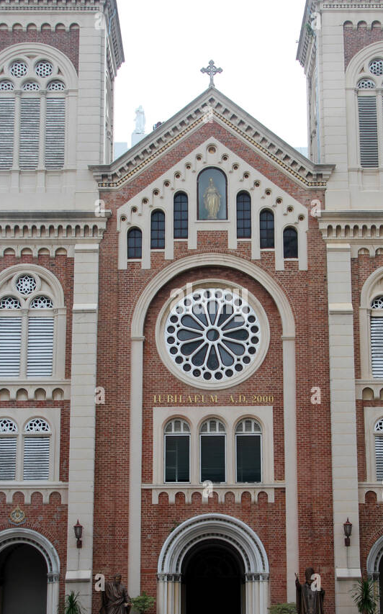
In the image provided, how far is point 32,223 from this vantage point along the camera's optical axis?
39446 mm

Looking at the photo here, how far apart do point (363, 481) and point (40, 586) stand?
12.2 meters

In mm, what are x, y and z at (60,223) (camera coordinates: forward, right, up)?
(39461, -4774, 3049)

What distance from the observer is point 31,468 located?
123 ft

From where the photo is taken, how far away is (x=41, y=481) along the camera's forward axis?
1460 inches

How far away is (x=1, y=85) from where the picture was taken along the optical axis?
136 feet

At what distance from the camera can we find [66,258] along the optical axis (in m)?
39.5

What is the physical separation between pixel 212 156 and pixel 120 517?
13727 millimetres

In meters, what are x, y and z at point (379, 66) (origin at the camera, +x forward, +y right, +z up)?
(41.41, 7.20, 9.23)

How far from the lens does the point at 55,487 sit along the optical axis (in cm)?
3696

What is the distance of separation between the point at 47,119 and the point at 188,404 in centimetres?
1225

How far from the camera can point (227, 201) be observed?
39823 millimetres

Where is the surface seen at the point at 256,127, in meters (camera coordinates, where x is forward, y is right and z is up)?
(40.41, 2.44, 6.74)

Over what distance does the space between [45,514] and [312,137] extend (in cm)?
1997

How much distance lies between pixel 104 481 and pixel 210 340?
6291 mm

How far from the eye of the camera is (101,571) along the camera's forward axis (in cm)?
3611

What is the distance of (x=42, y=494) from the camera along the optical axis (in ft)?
121

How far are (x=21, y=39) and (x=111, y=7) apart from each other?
3.83m
